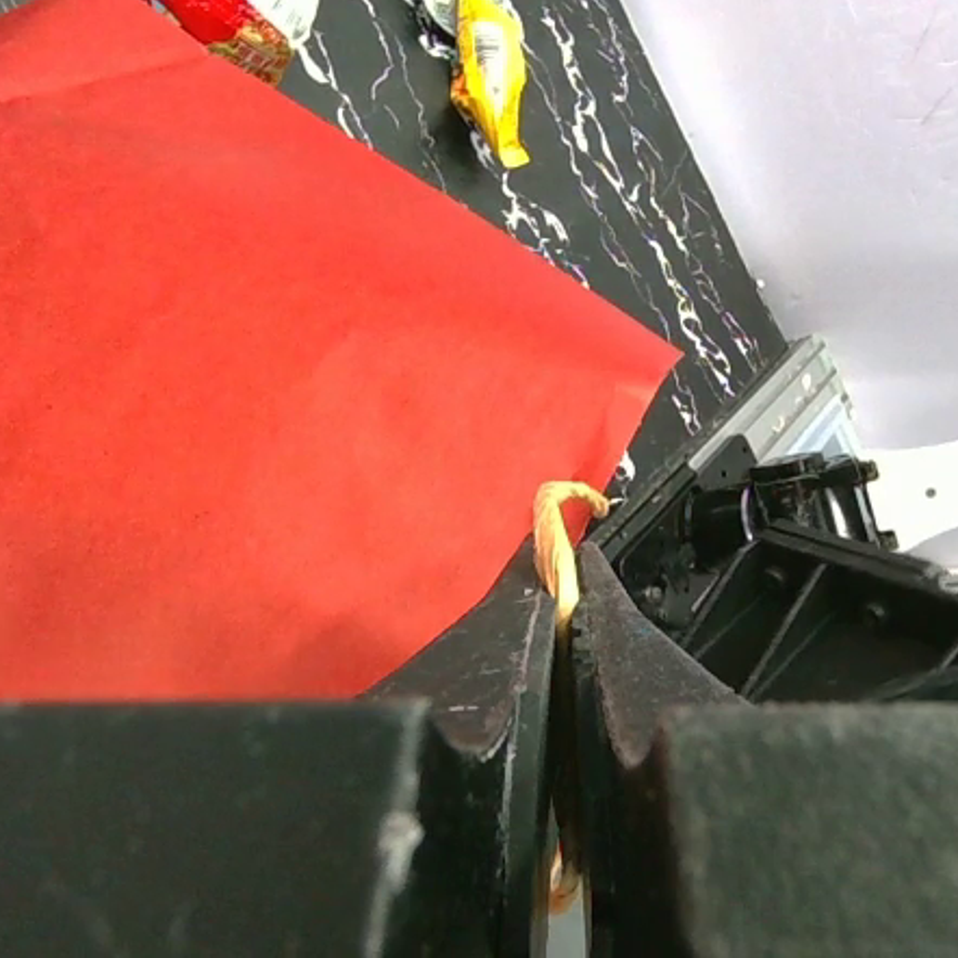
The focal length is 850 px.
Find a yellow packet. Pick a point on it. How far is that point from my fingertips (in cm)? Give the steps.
Where the fingertips would meet: at (563, 552), depth ≈ 14.9 cm
Yellow packet: at (490, 79), depth ≈ 54.5 cm
Forward = object depth − fingertip depth = 54.5 − 14.9 = 39.6 cm
Right of the fingertips ≈ -5.2 cm
Down from the fingertips ≈ -25.4 cm
Distance = √(forward² + right² + down²) = √(39.6² + (-5.2)² + (-25.4)²) = 47.3 cm
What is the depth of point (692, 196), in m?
0.74
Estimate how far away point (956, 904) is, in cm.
2.9
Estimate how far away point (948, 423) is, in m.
0.81
